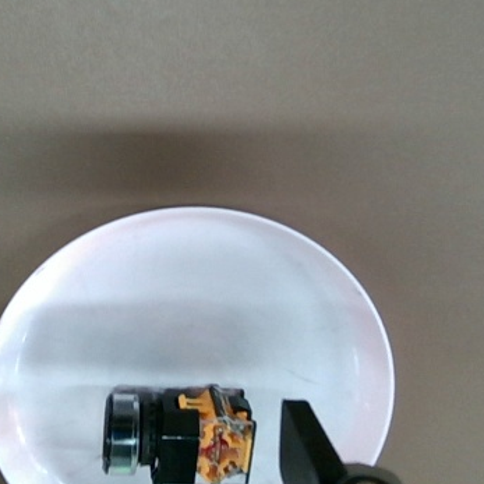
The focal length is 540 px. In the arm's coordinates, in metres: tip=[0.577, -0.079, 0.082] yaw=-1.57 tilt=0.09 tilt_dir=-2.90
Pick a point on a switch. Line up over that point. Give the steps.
Switch: at (182, 437)
Spot straight below the gripper: (132, 306)
Offset right in the picture ≈ 0.021 m
Offset up in the picture ≈ -0.050 m
Picture right, in the arm's axes = (cos(yaw), sin(yaw)) = (cos(-1.57), sin(-1.57)) = (0.001, -1.000)
Picture up, in the arm's axes = (-sin(yaw), cos(yaw)) = (1.000, 0.001)
Move = offset right * picture right + offset up * picture up = 0.021 * (0.001, -1.000) + (-0.050) * (1.000, 0.001) = (-0.050, -0.021) m
New position = tip + move = (0.577, -0.079) + (-0.050, -0.021) = (0.527, -0.100) m
Distance to move = sqrt((-0.050)^2 + (-0.021)^2) = 0.054 m
Lined up to begin with (within 0.02 m)? 0.054 >= 0.02, so no
